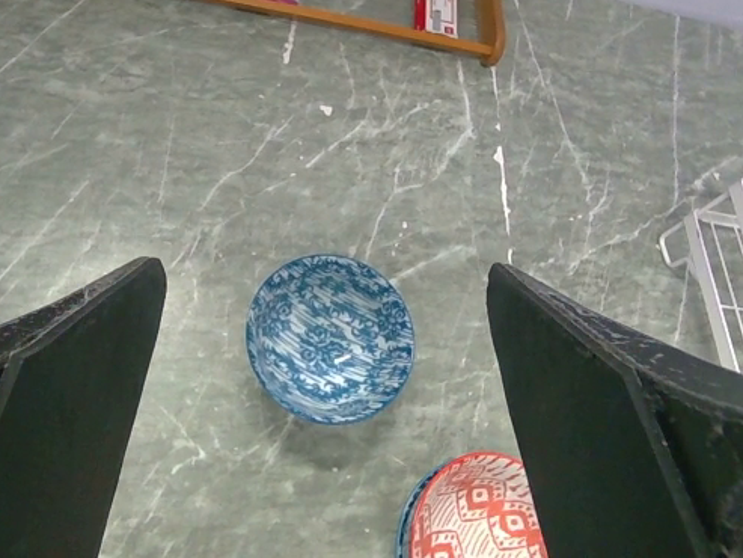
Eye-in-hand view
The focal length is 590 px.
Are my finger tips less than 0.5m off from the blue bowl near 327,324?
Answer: Yes
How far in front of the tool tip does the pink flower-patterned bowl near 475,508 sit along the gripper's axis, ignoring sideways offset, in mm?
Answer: 15mm
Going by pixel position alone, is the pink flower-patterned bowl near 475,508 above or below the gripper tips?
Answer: Below
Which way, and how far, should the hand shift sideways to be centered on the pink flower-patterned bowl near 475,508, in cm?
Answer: Right 9.8cm
